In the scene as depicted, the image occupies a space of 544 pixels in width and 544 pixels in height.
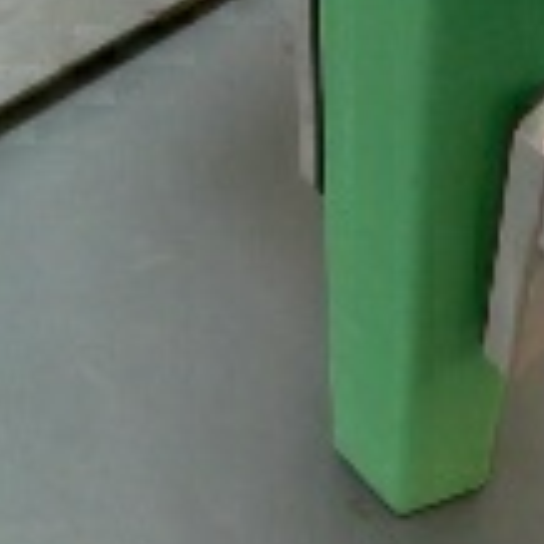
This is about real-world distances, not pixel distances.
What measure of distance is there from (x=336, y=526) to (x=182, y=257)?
0.268ft

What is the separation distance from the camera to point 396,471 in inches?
6.43

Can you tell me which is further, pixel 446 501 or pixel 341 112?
pixel 446 501

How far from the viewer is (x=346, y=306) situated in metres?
0.156

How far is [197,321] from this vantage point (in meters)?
0.213

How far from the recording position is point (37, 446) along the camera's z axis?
0.643 ft

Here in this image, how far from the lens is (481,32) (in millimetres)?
113

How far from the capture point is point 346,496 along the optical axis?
0.577 feet

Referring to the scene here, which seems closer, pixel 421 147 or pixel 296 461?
pixel 421 147

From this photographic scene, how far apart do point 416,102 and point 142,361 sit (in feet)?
0.362

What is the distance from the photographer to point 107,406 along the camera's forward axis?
20.0 cm

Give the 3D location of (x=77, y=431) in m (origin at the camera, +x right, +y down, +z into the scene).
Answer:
(-0.047, 0.030, 0.197)

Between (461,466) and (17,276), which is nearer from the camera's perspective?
(461,466)

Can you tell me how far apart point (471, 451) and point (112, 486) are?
0.275ft

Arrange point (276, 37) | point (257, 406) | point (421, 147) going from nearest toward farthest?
1. point (421, 147)
2. point (257, 406)
3. point (276, 37)

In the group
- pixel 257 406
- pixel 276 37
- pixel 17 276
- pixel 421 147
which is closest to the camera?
pixel 421 147

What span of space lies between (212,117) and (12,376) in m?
0.091

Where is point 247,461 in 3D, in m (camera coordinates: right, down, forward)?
(-0.006, 0.034, 0.186)

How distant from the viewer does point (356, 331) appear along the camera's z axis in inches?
6.16

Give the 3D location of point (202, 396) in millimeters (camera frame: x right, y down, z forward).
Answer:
(-17, 24, 198)

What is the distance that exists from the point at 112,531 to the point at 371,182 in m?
0.089

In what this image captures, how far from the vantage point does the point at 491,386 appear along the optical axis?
15.7cm
